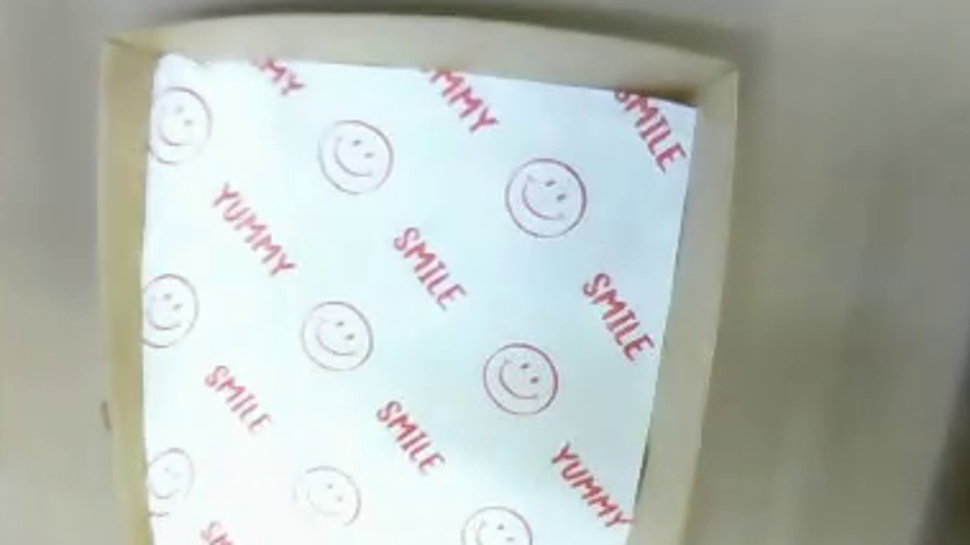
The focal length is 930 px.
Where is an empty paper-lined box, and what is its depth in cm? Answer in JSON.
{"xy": [410, 351], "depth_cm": 21.6}
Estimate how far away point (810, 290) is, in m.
0.202
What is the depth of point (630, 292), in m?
0.203
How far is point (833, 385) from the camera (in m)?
0.208
